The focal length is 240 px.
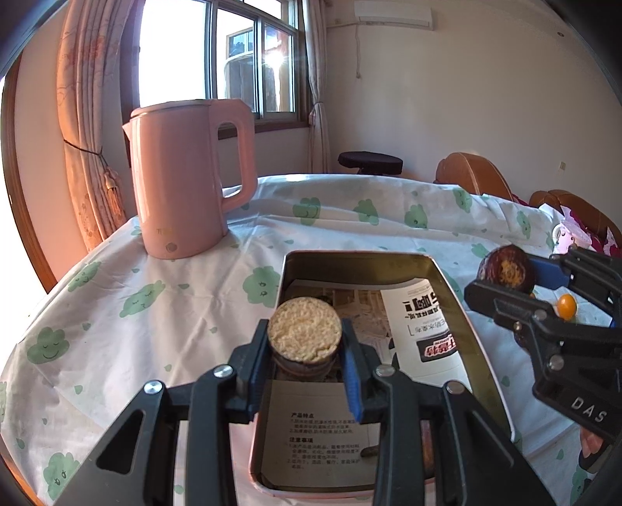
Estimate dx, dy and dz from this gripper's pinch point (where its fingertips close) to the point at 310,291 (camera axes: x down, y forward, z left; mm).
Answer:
(-10, 110, -7)

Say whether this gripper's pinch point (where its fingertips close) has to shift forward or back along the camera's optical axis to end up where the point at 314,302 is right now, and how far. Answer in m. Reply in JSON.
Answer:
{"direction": "back", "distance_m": 0.023}

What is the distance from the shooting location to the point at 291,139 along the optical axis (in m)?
1.862

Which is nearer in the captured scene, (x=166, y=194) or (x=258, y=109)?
(x=166, y=194)

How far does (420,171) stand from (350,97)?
106.9 cm

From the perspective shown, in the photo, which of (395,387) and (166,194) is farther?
(166,194)

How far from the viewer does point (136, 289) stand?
0.245 m

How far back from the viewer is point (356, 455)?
11.4 cm

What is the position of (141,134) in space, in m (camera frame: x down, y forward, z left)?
(-0.165, 0.210, 0.203)

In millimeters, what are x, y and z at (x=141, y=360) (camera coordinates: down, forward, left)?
(85, 166, 148)

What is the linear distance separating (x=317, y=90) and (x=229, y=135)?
3.897 feet

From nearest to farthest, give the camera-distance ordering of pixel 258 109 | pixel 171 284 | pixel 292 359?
pixel 292 359 → pixel 171 284 → pixel 258 109

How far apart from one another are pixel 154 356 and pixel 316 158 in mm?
2330

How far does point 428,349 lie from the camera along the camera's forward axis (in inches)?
7.00

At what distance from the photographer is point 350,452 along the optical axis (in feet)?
0.383

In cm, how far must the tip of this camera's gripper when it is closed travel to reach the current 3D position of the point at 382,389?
6.6

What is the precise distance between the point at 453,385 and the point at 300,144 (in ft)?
7.450

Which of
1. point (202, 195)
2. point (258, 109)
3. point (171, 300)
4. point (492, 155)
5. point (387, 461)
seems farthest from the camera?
point (492, 155)

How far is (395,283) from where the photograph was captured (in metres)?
0.247

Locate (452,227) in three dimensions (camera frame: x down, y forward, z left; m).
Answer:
(-0.069, 0.359, -0.263)

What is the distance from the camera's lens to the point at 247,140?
291 mm

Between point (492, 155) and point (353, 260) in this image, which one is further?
point (492, 155)

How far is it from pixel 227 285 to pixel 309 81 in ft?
7.591

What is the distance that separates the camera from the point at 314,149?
2.135m

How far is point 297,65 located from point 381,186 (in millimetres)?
2135

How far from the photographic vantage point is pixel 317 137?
81.16 inches

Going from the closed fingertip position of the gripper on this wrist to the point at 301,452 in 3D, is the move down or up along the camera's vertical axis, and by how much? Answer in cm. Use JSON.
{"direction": "down", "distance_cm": 8.3}
